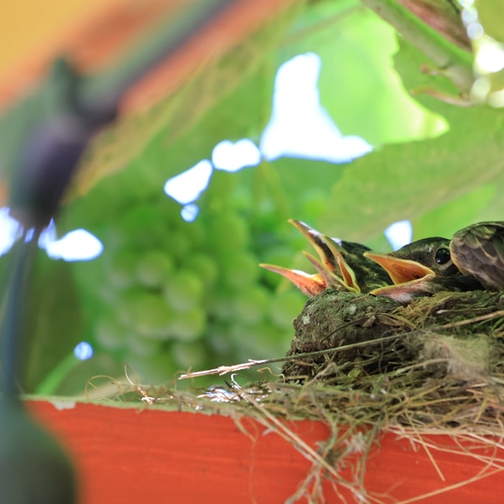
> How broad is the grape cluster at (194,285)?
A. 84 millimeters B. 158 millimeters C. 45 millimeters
A
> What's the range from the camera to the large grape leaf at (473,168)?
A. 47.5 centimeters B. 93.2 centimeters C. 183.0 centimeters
A
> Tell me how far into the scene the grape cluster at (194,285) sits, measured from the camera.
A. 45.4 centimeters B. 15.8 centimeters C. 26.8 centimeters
A
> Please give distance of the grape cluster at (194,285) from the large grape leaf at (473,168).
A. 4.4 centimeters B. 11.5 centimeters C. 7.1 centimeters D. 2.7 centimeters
B
